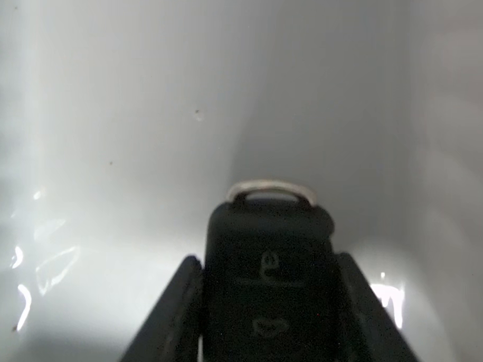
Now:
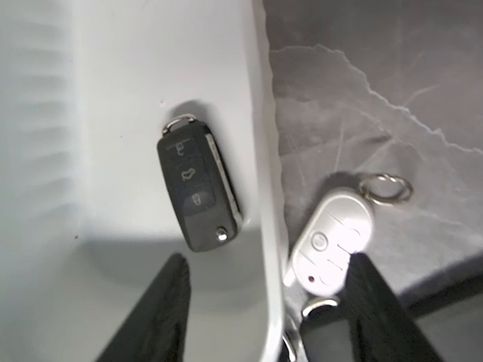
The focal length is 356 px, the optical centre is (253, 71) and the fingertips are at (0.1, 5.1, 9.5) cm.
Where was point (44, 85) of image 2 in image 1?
out of view
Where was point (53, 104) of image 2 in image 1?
out of view
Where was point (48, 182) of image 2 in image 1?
out of view
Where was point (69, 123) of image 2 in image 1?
[6, 125]
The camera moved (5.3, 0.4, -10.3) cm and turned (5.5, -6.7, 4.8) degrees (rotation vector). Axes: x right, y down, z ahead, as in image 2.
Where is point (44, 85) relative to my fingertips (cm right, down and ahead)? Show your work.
Match in image 1: out of view, so can't triangulate
Estimated depth: about 22.2 cm
Right of the camera = (x - centre x) * depth / focal length = (44 - 253) * 22.2 / 356 = -13.0 cm
Down from the camera = (y - centre y) * depth / focal length = (85 - 71) * 22.2 / 356 = 0.9 cm
Offset = (right, down, depth) - fingertips = (-13.0, 0.9, 22.2) - (0.1, 5.1, 9.5) = (-13.1, -4.2, 12.7) cm
Would the fingertips close on that exact spot? no
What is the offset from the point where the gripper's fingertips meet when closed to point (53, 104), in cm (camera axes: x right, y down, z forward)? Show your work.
Match in image 1: out of view, so can't triangulate
Estimated depth: about 22.6 cm
Right of the camera: about -12.8 cm
Down from the camera: about 1.9 cm
Offset = (right, down, depth) - fingertips = (-12.8, 1.9, 22.6) - (0.1, 5.1, 9.5) = (-12.9, -3.2, 13.1) cm
Would the fingertips close on that exact spot? no
